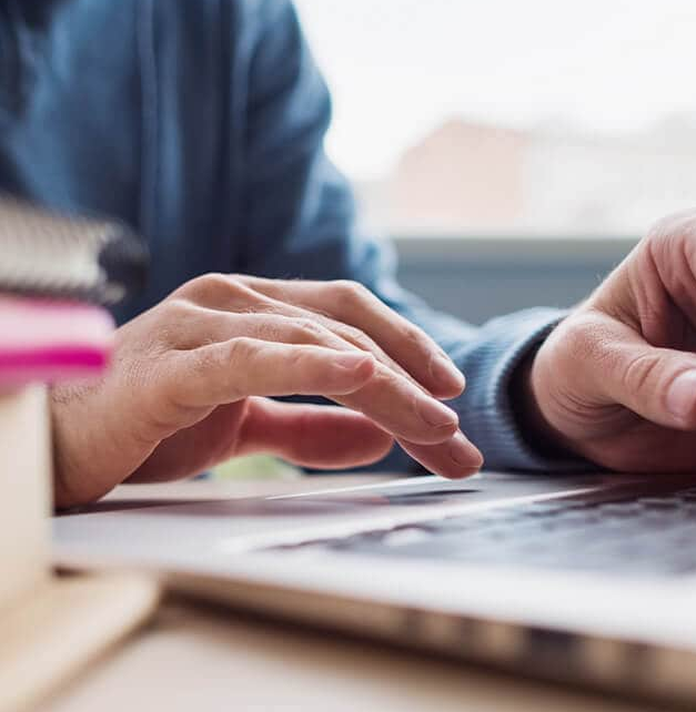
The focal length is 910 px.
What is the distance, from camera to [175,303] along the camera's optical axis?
44 cm

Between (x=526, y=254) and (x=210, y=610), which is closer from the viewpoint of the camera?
(x=210, y=610)

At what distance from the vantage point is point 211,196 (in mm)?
890

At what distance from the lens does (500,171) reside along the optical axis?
138 cm

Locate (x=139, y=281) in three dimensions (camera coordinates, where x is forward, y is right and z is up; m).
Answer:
(0.22, -0.05, 0.02)

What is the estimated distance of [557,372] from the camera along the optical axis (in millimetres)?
510

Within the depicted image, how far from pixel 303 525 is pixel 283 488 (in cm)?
19

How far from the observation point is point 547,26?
128 cm

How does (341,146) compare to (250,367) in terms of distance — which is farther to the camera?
(341,146)

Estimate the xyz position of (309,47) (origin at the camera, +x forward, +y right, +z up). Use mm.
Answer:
(986, -42, 336)

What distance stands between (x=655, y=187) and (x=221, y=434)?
1.03 metres

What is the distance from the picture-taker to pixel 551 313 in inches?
23.4

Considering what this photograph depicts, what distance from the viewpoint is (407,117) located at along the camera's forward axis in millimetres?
1323

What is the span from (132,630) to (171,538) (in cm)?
6

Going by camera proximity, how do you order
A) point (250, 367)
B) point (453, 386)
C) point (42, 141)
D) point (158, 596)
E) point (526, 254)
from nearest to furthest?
point (158, 596) → point (250, 367) → point (453, 386) → point (42, 141) → point (526, 254)

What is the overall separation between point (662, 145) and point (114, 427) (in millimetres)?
1146

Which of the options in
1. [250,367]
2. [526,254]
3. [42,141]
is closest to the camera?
[250,367]

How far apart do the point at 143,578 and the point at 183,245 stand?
676 millimetres

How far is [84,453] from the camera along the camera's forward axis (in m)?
0.42

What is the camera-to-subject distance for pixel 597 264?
122cm

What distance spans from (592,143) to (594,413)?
954 millimetres

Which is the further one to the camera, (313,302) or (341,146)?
(341,146)

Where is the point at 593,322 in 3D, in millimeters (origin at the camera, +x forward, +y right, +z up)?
(495, 135, 19)
